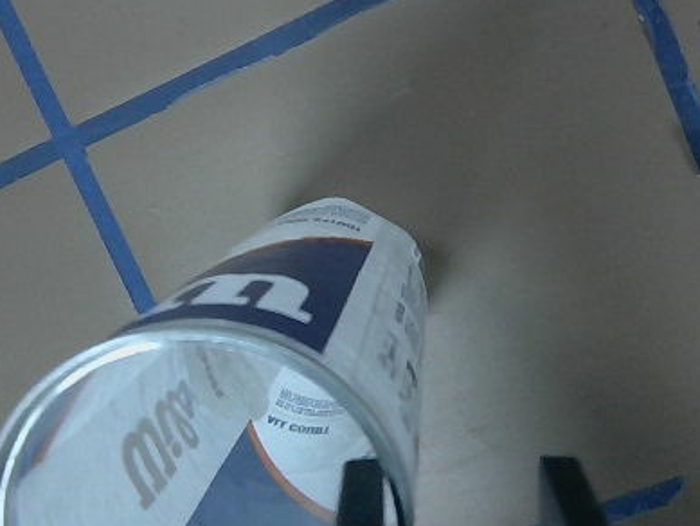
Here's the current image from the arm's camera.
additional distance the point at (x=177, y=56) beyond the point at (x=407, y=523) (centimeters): 20
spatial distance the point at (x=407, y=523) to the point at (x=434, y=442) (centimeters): 22
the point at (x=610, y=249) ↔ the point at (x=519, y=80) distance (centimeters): 8
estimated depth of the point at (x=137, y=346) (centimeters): 16
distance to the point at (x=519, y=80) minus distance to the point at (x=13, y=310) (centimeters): -7
